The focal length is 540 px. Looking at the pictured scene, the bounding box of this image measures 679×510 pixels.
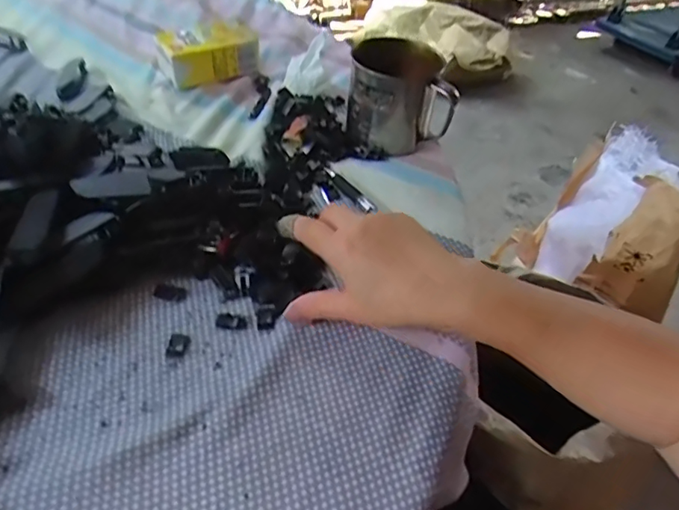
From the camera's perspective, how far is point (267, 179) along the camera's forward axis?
51.4 centimetres

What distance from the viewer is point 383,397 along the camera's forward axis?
0.362 metres

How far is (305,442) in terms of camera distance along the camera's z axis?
13.25 inches

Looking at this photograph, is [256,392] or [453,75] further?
[453,75]

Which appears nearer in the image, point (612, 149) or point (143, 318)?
point (143, 318)

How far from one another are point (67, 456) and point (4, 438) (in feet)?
0.135

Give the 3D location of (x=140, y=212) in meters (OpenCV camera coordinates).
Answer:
(-0.151, -0.032, 0.408)

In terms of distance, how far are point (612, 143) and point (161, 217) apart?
41.09 inches

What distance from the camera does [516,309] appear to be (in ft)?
1.146

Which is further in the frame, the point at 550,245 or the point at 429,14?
the point at 429,14

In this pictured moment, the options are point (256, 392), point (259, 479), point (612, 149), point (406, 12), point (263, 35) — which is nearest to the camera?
point (259, 479)

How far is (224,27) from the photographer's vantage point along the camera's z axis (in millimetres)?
654

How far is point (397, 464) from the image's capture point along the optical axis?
330 mm

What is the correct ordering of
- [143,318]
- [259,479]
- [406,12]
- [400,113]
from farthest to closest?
[406,12] > [400,113] > [143,318] > [259,479]

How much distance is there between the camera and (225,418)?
1.118 feet

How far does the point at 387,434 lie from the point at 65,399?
8.14 inches

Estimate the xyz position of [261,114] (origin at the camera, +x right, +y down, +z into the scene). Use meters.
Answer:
(-0.086, -0.154, 0.590)

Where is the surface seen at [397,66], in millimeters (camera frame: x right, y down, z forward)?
(60, -194, 555)

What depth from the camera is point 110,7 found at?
0.777 meters

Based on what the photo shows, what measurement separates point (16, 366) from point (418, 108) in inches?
16.49

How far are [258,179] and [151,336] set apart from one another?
0.185 metres

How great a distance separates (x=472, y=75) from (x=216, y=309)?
6.884ft

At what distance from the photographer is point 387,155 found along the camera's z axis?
0.564 meters
